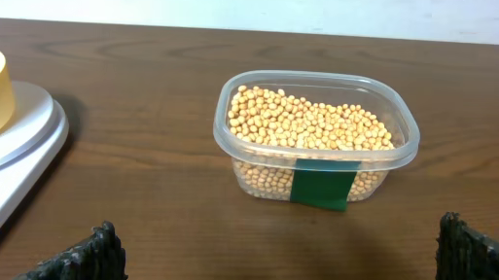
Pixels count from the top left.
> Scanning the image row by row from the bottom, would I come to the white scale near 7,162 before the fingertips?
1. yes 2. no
2.
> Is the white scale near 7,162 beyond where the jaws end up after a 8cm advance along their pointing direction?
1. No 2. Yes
2.
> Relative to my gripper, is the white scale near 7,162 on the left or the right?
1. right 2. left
2.
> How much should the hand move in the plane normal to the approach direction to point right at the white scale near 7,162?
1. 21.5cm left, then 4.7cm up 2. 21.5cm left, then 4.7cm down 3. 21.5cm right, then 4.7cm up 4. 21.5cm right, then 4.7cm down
2.
